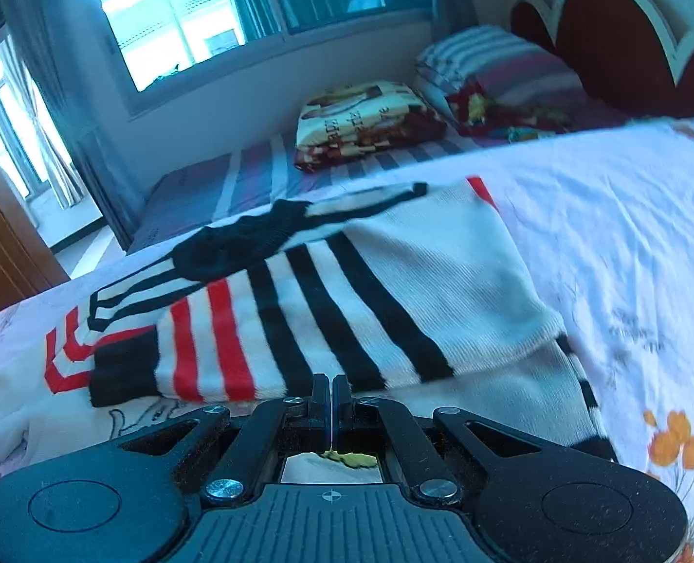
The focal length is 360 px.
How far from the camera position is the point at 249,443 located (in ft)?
0.225

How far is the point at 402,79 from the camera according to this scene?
62.44 inches

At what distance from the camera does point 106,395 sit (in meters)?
0.237

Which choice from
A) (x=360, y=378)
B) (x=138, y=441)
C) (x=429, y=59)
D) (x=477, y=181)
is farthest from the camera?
(x=429, y=59)

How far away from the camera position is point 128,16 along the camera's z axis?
1.217m

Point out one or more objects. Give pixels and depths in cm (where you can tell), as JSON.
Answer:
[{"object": "black cuff", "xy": [122, 374], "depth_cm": 24.7}, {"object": "red headboard", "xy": [614, 33]}, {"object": "white floral sheet", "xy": [625, 251], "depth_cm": 23.5}, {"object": "white knit sweater", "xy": [429, 291], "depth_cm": 24.5}, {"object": "folded patterned blanket", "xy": [366, 121], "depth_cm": 108.8}]

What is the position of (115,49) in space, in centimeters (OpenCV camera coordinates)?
(-113.0, -117.5, 124.4)

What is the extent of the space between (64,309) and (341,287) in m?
0.399

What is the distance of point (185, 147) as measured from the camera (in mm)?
1599

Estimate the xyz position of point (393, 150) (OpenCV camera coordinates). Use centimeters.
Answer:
(15.6, -43.0, 113.3)

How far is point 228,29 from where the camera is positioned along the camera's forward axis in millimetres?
1444

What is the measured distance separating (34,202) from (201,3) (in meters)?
2.943

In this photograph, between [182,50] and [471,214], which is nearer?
[471,214]

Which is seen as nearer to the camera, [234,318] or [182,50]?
[234,318]

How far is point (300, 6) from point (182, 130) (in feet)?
2.860

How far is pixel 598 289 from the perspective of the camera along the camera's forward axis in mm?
217

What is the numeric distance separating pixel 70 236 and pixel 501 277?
3.881 metres

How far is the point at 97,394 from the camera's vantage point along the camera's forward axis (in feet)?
0.778
